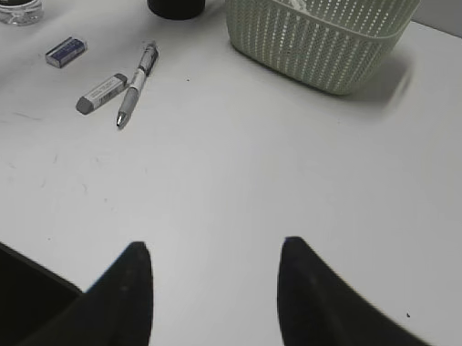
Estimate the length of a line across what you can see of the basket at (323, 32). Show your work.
True size ≈ 19.2 cm
Edge pixels: (230, 37), (399, 37)
Apparent size = 399 - 230 = 169 px
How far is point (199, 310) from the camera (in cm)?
34.2
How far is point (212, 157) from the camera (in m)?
0.439
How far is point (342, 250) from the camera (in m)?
0.385
